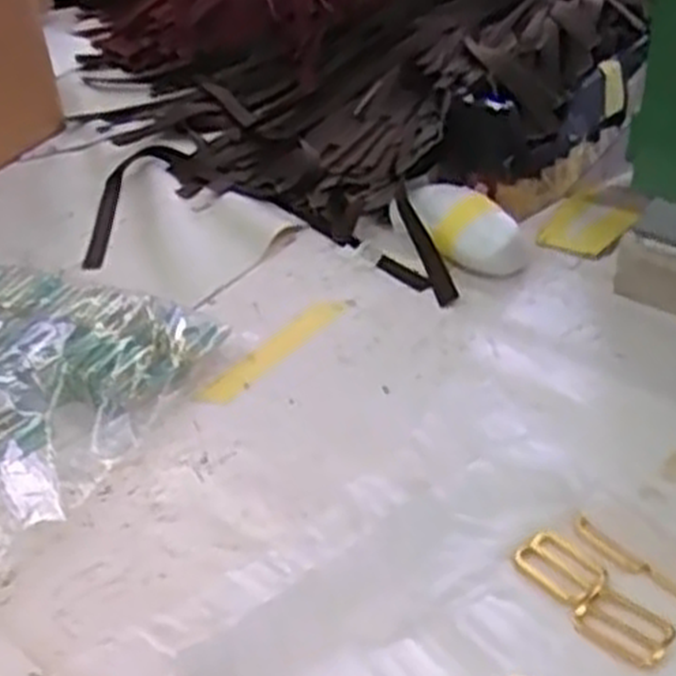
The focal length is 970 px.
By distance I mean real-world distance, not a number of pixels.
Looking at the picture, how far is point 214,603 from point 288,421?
0.504 feet

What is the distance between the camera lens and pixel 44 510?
0.544 m

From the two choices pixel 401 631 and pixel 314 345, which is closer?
pixel 401 631

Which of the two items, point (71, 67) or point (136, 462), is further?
point (71, 67)

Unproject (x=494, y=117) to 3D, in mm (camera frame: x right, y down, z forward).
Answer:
(118, -166, 750)

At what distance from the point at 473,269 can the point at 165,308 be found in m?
0.227

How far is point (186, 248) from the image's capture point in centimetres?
79.7

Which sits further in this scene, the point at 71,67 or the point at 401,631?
the point at 71,67

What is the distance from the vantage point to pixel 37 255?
0.778 m

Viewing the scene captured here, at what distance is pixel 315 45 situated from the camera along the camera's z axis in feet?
3.306

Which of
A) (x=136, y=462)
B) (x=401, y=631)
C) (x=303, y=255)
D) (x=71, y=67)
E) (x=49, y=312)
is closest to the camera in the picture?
(x=401, y=631)

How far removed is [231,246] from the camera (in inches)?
31.13

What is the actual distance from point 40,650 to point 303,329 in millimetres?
305

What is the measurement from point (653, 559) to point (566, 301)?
241 mm

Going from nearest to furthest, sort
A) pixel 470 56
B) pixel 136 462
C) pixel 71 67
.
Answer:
pixel 136 462
pixel 470 56
pixel 71 67

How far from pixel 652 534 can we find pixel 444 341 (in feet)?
0.680

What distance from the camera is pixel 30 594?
1.686ft

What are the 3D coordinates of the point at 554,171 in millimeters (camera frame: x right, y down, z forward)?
(171, -132, 784)

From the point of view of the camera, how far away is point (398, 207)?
2.549 ft

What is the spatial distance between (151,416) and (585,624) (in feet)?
0.963

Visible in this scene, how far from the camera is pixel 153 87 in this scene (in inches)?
42.24

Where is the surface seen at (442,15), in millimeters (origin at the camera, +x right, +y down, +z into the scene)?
(99, -306, 947)

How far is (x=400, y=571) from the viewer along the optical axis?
1.634ft
